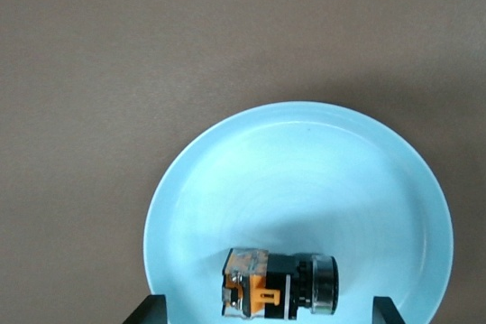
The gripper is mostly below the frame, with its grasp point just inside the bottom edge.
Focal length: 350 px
Pointing the fingers straight at the pale blue plate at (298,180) calls for a shift of 14 millimeters right and 59 millimeters up.
Pointing the fingers straight at the orange switch calls for a shift of 1 millimeter right and 3 millimeters up.
Along where the gripper points, the separation between its tips and the orange switch is 32 millimeters.
From the viewpoint of this photo, the pale blue plate is 215 millimeters away.
